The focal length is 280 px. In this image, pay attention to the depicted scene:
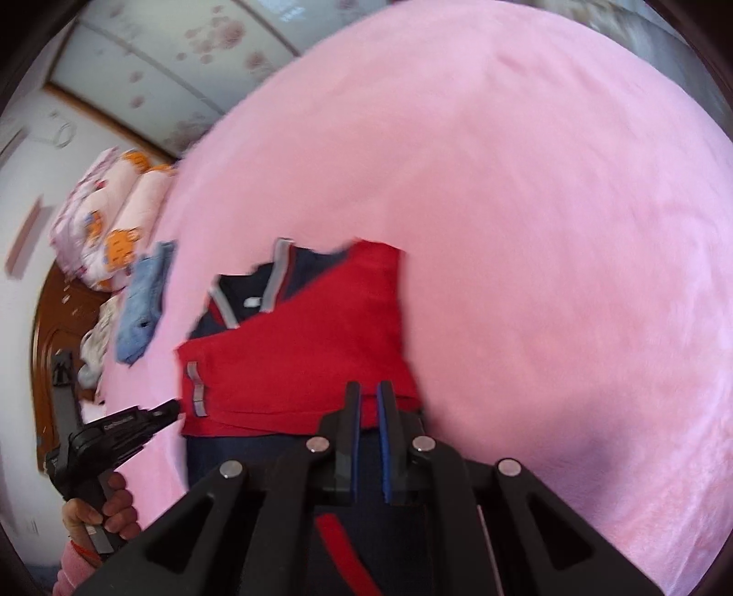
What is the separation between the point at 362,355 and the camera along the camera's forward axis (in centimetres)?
17.5

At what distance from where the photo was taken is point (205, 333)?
29.7 centimetres

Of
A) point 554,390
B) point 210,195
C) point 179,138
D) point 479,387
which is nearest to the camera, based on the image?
point 554,390

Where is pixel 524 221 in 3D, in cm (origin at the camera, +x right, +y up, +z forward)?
(10.4, 6.2, 15.7)

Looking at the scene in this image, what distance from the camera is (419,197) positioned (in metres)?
0.211

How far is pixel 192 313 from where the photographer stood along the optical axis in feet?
1.226

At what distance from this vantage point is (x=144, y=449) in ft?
1.239

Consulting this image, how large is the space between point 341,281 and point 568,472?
7.54 inches

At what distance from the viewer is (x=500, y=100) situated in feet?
0.643

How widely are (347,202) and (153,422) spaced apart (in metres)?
0.332

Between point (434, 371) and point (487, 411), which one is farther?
point (434, 371)

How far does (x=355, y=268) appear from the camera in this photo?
19.9 centimetres

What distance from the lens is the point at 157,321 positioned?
460mm

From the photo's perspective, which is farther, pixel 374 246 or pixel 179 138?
pixel 179 138

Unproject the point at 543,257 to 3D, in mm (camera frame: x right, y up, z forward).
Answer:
(108, 35, 145)

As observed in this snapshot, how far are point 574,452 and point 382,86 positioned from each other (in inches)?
18.54

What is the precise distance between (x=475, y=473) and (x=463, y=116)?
291mm

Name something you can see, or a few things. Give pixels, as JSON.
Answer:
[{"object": "wooden headboard", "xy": [46, 367]}]
